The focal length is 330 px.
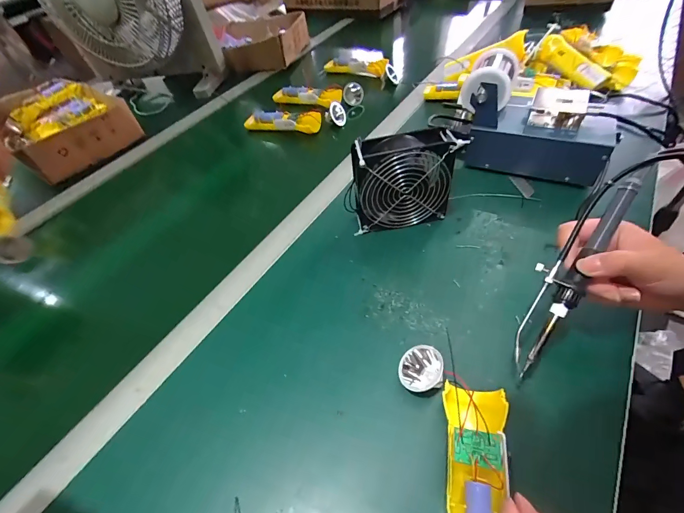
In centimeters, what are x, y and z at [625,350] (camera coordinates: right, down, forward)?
(26.8, 8.9, 31.7)

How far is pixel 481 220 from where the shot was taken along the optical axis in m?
0.457

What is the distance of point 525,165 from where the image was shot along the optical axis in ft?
1.603

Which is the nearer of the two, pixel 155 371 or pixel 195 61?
pixel 155 371

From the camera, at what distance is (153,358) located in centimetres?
37.9

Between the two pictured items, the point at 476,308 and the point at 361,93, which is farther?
the point at 361,93

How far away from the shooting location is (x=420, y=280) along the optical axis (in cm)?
40.9

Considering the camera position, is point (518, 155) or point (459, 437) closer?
point (459, 437)

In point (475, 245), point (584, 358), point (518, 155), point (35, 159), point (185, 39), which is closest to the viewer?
point (584, 358)

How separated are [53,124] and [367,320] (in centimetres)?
75.4

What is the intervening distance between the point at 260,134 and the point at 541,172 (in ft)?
1.754

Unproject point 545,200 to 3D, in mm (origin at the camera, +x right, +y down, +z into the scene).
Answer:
(284, -78, 467)

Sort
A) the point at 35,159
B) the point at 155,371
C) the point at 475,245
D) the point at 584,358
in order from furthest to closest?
1. the point at 35,159
2. the point at 475,245
3. the point at 155,371
4. the point at 584,358

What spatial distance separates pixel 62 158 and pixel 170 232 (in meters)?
0.265

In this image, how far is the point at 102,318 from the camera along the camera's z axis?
0.791 metres

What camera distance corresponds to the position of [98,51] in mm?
790

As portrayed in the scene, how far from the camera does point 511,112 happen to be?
0.477m

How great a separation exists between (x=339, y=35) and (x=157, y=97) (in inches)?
22.18

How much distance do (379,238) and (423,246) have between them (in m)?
0.060

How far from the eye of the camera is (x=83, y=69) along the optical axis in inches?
34.51

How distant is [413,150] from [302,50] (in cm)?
72.4

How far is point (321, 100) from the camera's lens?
2.327 feet

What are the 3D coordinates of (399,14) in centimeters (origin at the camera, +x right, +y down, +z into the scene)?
(19.2, -80.9, 112.0)
